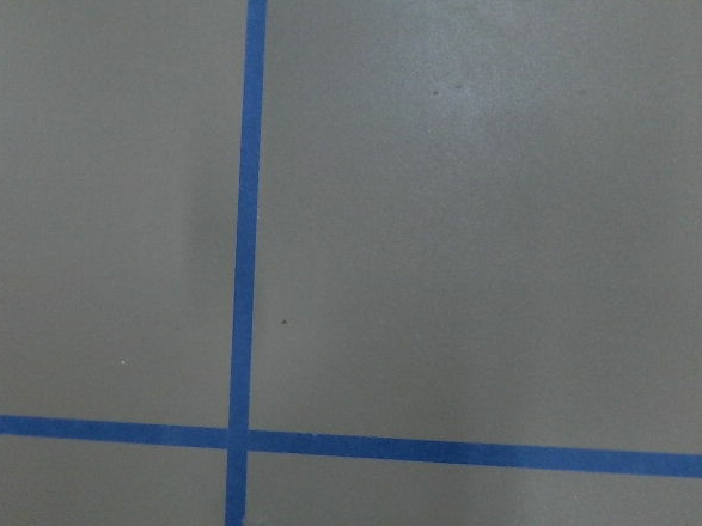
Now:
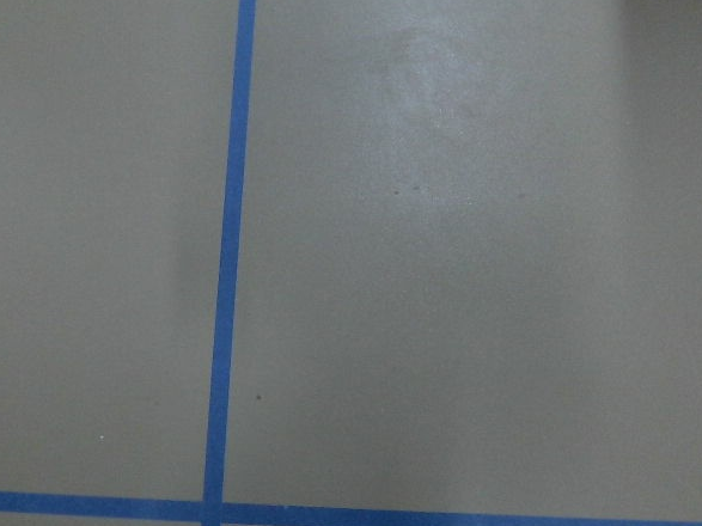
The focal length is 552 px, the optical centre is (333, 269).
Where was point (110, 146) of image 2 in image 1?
[118, 51]
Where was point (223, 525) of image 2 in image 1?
[249, 453]
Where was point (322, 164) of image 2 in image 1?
[350, 62]
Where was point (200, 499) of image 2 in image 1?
[225, 426]
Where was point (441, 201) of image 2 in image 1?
[488, 101]
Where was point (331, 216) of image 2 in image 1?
[362, 123]
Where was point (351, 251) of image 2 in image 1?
[383, 161]
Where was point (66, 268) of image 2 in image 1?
[77, 186]
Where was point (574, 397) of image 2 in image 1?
[636, 321]
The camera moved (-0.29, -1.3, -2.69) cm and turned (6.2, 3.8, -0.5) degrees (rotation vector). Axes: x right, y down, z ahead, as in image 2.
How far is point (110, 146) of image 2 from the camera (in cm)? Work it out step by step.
In image 1: (118, 51)
Lens distortion: small
With the camera's turn undone = (118, 51) rotated by (-6.2, -3.8, 0.5) degrees = (85, 110)
Shift in y = 110 − 146 = -36 px
Pixels from centre = 110 − 269 = -159 px
Depth = (focal length × move down − pixels from centre × move ahead) ÷ shift = (552 × (-1.3) − (-159) × (-2.69)) ÷ (-36) = (-717.6 − 427.71) ÷ (-36) = -1145.31 ÷ (-36) = 31.8 cm
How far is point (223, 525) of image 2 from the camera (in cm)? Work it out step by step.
In image 1: (249, 453)
Lens distortion: small
With the camera's turn undone = (249, 453) rotated by (-6.2, -3.8, 0.5) degrees = (205, 524)
Shift in x = 205 − 223 = -18 px
Pixels from centre = 205 − 333 = -128 px
Depth = (focal length × move right − pixels from centre × move ahead) ÷ shift = (552 × (-0.29) − (-128) × (-2.69)) ÷ (-18) = (-160.08 − 344.32) ÷ (-18) = -504.4 ÷ (-18) = 28.0 cm
